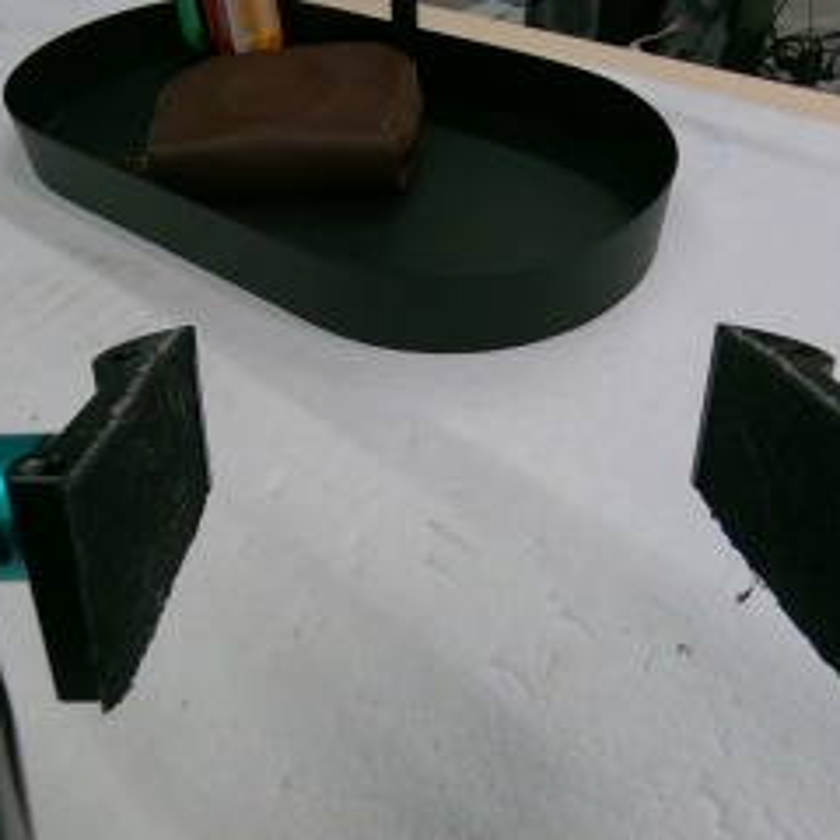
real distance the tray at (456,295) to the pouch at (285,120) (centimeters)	12.0
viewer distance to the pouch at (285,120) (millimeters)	288
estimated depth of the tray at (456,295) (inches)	8.6
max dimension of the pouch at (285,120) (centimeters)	10.6
